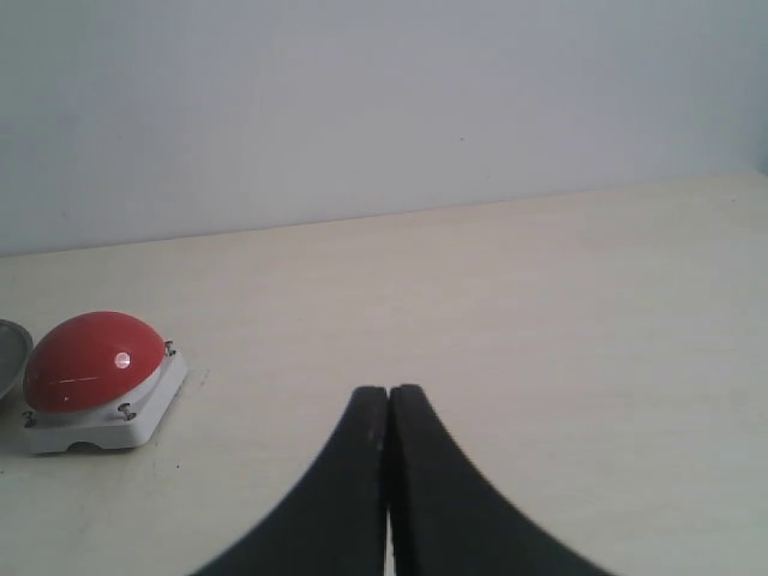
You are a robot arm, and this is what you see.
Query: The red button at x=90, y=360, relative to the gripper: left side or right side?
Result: left
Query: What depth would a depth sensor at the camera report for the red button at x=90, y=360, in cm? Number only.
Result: 38.6
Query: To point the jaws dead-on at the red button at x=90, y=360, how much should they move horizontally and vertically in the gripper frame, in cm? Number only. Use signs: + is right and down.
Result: -18.8, 11.9
